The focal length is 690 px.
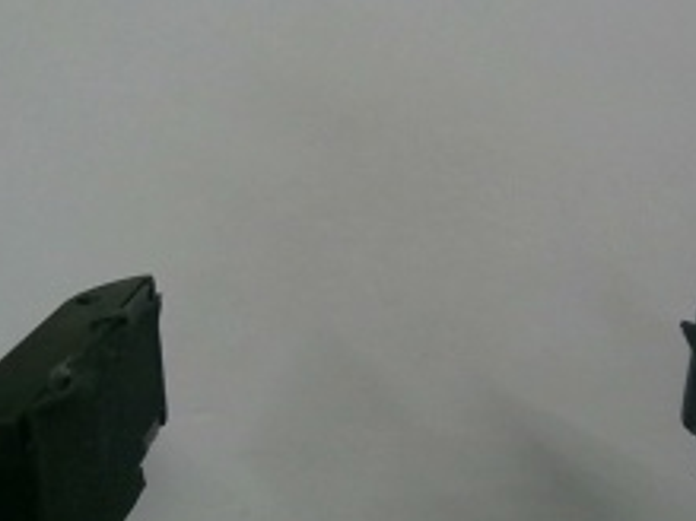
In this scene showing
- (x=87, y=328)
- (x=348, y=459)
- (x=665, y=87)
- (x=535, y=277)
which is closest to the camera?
(x=87, y=328)

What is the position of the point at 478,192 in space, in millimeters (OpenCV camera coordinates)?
(29, -15, 155)

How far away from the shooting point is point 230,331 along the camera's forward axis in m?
0.135

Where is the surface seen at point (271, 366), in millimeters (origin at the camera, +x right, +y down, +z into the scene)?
(-14, 20, 132)

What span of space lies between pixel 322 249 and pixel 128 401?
0.069m

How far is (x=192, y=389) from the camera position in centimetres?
12.9

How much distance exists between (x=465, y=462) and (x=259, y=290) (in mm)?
52

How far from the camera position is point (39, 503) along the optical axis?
64mm

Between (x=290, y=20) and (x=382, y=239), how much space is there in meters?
0.070

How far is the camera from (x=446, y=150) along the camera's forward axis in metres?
0.160

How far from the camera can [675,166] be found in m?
0.161

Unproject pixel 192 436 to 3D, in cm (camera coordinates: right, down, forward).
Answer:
(-2.8, 3.2, 12.5)

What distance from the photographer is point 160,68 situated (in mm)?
171

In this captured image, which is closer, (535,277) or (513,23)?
(535,277)

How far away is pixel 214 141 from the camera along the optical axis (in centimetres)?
15.9

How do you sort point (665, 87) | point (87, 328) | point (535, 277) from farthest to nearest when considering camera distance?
point (665, 87)
point (535, 277)
point (87, 328)

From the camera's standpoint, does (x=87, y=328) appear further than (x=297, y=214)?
No

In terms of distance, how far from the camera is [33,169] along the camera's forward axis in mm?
154

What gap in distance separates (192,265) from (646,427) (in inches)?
3.74

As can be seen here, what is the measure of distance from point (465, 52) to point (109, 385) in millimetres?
133

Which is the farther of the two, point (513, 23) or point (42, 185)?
point (513, 23)

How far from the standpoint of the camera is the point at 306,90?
6.62 inches
